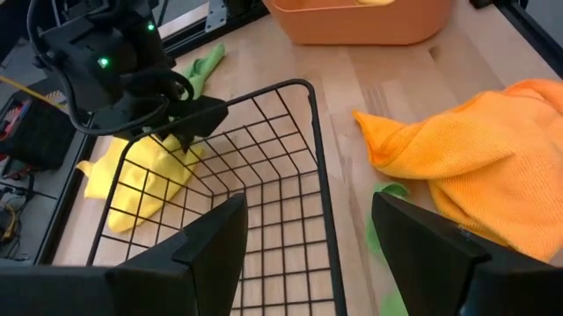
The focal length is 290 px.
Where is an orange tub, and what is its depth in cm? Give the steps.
Pixel: (318, 21)
Opposite edges: (279, 22), (446, 22)
Span in pixels = 446 - 279 = 167 px
Actual span: about 23.9 cm
Distance from the camera = focal length * actual span / span in pixels = 290 * 23.9 / 167 = 41.5 cm
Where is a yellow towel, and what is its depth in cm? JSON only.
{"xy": [147, 154], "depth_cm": 44.8}
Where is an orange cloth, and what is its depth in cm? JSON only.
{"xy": [484, 149], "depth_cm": 22.9}
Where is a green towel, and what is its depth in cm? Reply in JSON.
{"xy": [198, 73], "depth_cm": 55.7}
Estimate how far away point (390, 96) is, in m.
0.370
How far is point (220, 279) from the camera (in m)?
0.075
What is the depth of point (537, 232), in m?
0.205
